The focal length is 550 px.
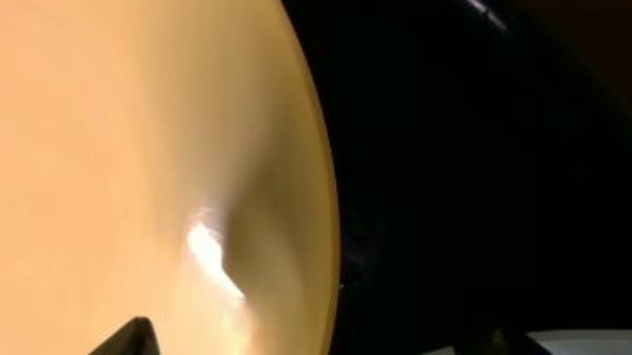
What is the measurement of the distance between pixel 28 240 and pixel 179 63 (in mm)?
56

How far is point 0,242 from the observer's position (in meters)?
0.126

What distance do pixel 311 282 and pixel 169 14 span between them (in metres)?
0.061

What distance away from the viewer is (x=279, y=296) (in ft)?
0.372

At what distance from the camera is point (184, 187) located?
0.117 m

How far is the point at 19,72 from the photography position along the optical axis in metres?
0.118

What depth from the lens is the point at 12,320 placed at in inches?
5.11

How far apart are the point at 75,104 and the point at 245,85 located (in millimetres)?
40

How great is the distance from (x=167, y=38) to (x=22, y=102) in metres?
0.038

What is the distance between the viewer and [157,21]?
111 mm

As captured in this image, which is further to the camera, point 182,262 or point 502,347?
point 182,262

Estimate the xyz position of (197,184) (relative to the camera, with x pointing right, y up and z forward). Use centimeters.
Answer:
(-2.5, -0.1, 11.6)

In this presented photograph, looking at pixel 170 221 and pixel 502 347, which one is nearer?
pixel 502 347

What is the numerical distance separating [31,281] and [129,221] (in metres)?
0.030

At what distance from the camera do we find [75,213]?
122 millimetres

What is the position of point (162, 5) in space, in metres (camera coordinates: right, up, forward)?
(-0.031, 0.035, 0.109)

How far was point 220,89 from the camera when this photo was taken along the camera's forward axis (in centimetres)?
11.0

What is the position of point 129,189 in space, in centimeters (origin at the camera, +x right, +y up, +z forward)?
(-4.1, -0.3, 12.0)

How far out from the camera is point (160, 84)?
0.114 metres

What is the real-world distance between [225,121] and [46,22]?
4.5cm
